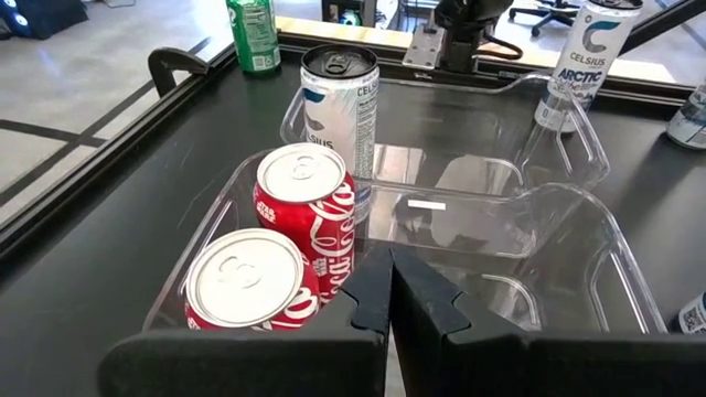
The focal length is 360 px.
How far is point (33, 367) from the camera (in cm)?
25.6
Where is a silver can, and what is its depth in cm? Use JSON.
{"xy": [339, 65], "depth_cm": 25.0}
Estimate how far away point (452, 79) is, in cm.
55.8
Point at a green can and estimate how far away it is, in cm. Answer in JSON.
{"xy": [258, 42], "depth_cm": 52.8}
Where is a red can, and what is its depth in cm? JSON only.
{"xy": [250, 277], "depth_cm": 16.5}
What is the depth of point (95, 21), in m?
2.874
